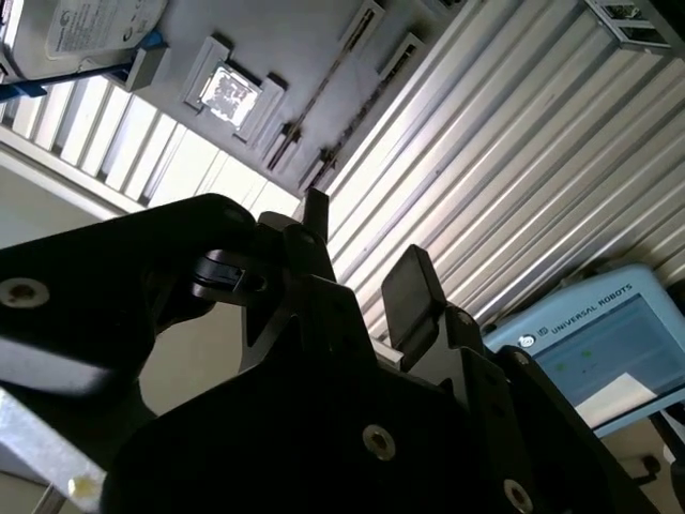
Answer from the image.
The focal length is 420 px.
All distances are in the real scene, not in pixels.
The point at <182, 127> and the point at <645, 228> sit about 42.5 centimetres from each other.
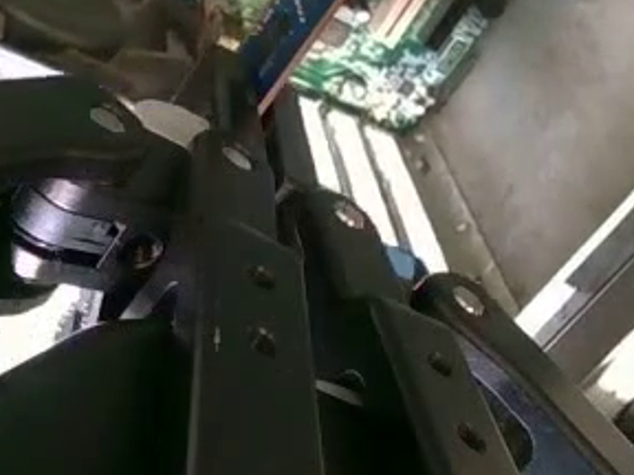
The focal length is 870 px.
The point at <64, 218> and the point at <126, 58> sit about 13.7 centimetres from each other.
